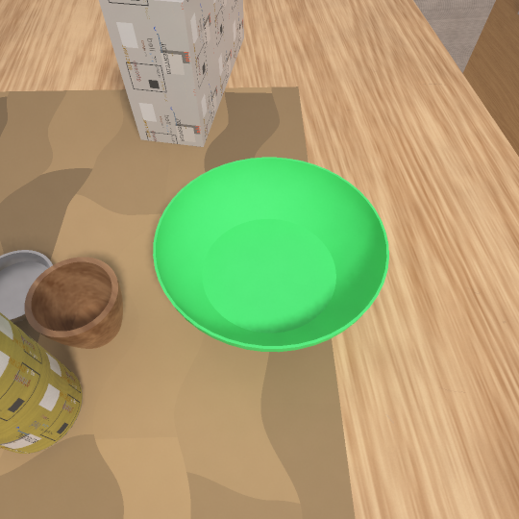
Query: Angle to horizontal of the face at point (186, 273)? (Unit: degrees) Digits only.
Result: 48
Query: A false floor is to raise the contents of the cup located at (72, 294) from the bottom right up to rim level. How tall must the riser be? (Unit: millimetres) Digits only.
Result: 41
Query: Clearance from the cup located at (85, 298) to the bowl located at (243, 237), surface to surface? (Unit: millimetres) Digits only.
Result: 25
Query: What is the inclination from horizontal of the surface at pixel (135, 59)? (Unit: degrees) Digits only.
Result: 90
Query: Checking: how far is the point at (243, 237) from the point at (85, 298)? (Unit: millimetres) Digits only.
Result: 124
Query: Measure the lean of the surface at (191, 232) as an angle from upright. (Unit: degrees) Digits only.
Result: 38
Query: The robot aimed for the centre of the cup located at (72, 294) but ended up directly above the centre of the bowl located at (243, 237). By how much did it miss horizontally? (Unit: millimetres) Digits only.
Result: 129
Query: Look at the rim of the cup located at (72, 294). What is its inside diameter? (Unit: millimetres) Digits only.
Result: 49
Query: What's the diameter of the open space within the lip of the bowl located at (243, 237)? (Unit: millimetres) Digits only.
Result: 150
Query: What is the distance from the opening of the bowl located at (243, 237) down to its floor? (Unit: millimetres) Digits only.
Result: 41
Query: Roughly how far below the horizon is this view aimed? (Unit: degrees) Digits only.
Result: 56
